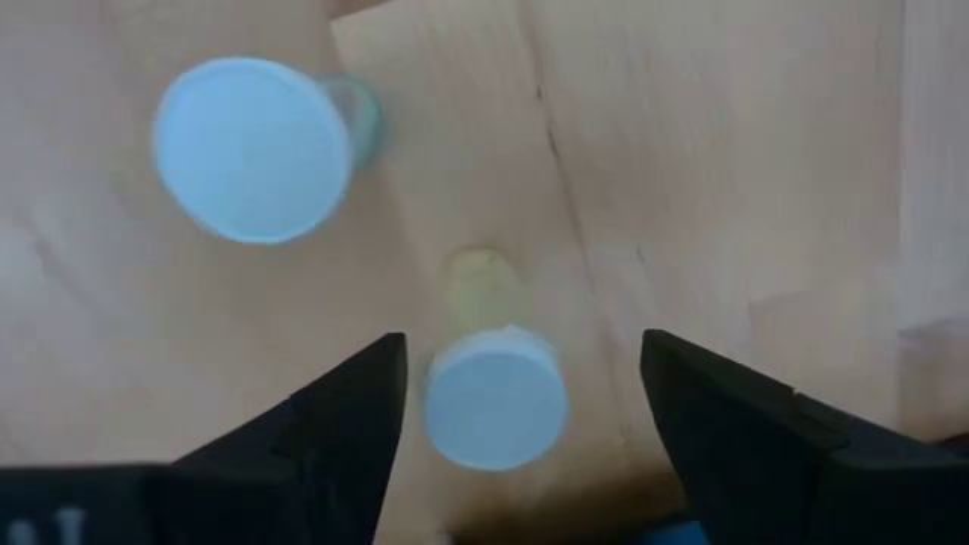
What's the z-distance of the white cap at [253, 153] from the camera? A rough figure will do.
0.07 metres.

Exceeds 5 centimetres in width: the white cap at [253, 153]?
no

